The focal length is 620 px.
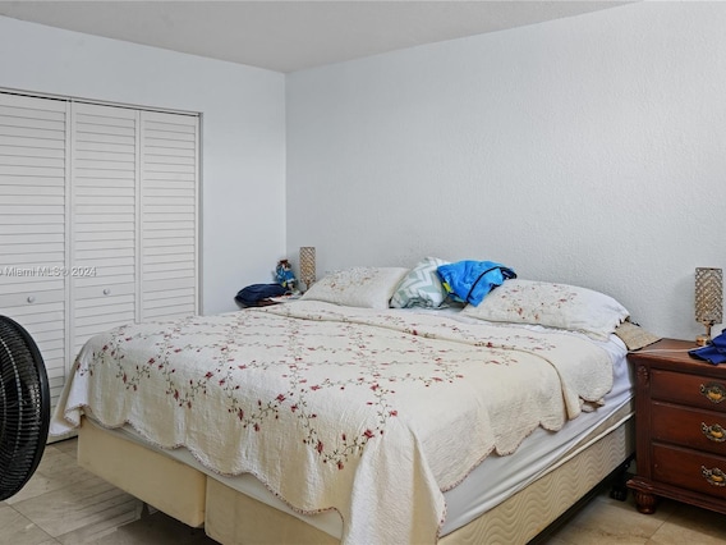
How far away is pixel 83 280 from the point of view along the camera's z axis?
365 centimetres

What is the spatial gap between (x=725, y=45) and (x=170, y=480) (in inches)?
116

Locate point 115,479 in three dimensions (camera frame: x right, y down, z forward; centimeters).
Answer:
(-100, 84, 249)

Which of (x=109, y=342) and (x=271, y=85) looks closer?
(x=109, y=342)

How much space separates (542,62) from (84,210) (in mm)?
2728

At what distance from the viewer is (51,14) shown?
10.5ft

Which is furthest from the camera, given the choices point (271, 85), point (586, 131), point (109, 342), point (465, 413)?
point (271, 85)

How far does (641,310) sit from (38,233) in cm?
323

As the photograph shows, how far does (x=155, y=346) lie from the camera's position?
2.46 m

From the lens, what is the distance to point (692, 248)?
2.91 m

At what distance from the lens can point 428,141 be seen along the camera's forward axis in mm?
3861

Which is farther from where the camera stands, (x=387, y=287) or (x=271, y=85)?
(x=271, y=85)

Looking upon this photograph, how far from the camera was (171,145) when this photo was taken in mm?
4040

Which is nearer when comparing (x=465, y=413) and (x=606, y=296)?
(x=465, y=413)

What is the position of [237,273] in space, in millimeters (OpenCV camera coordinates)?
(-905, 5, 4436)

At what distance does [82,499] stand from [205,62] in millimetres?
2801

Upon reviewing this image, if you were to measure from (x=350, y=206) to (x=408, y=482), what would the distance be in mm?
2882

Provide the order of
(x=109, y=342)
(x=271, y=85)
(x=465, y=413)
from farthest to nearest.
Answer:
(x=271, y=85), (x=109, y=342), (x=465, y=413)

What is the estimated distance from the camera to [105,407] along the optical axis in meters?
2.48

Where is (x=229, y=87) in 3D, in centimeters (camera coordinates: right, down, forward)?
(-93, -129, 430)

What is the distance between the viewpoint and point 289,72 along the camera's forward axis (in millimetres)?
4597

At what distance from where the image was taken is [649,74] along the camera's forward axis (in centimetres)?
300

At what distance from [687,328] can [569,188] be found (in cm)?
89
